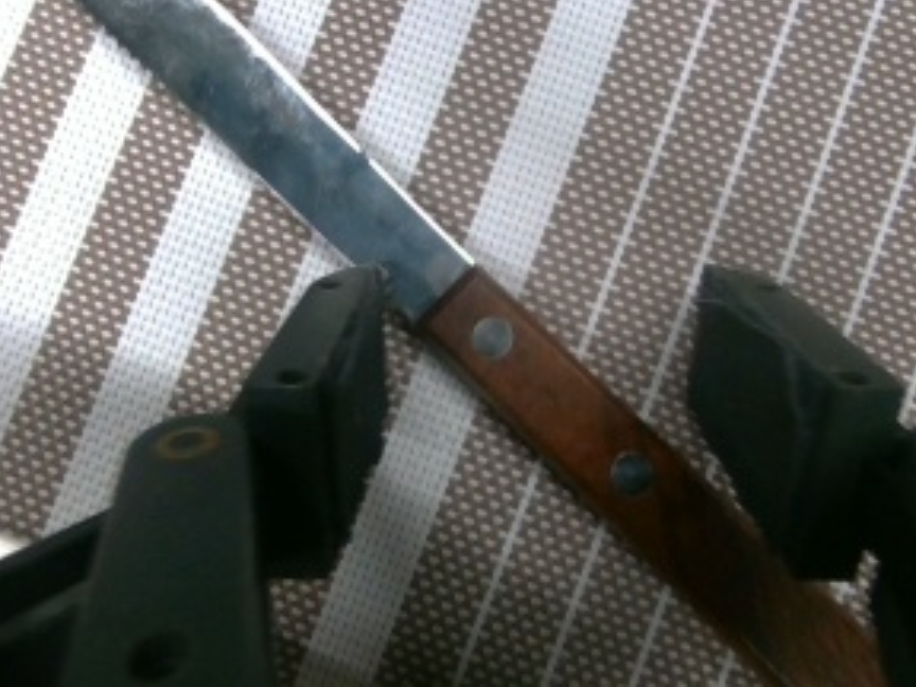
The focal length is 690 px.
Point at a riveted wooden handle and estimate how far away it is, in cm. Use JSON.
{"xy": [784, 624], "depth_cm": 8.6}
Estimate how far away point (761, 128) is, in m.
0.11
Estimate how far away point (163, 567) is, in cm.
5.1
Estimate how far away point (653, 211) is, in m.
0.11
